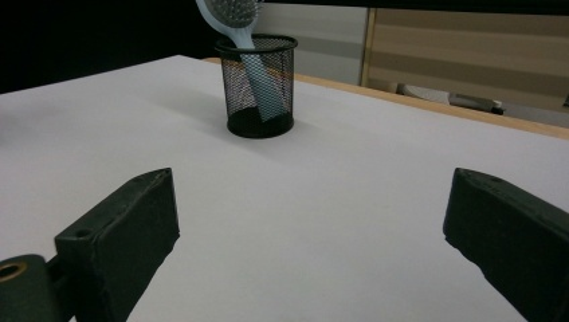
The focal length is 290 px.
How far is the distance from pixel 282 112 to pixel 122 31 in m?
0.751

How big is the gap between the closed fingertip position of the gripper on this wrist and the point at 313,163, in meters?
0.178

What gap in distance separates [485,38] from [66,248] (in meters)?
1.466

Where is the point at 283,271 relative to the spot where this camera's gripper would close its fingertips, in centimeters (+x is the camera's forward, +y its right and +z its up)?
(7.0, -0.9, -6.3)

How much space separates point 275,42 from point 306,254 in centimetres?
25.4

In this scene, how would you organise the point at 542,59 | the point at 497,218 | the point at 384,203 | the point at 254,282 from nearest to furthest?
the point at 497,218, the point at 254,282, the point at 384,203, the point at 542,59

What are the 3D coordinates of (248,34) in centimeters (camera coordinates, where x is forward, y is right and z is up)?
(33.3, -4.0, 14.5)

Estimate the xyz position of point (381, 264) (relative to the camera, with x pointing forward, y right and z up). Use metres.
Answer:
(0.186, 0.063, -0.067)

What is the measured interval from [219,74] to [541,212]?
1.808 ft

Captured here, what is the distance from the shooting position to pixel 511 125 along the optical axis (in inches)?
15.48

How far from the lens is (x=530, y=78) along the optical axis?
112.1 cm

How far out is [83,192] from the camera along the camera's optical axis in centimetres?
25.3

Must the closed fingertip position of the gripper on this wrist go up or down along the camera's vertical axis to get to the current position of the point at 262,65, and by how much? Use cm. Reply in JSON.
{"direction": "up", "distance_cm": 10.2}

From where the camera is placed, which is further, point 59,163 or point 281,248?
point 59,163

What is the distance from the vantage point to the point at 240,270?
7.26 inches

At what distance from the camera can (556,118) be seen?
168.9 centimetres

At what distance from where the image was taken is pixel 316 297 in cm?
16.8

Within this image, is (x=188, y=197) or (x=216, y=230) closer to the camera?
(x=216, y=230)

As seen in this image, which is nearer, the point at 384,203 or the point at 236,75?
the point at 384,203

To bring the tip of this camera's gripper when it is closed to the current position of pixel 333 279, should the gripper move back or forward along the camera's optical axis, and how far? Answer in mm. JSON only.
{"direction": "forward", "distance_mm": 65}

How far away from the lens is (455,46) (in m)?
1.223

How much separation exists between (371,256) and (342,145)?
0.150m

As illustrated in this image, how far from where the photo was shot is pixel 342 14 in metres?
1.409

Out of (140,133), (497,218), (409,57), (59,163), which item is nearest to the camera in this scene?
(497,218)

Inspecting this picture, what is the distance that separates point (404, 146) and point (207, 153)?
0.211 meters

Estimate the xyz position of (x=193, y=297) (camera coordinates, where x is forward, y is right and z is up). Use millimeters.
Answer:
(169, -52, -80)

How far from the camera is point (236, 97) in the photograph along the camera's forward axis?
0.316m
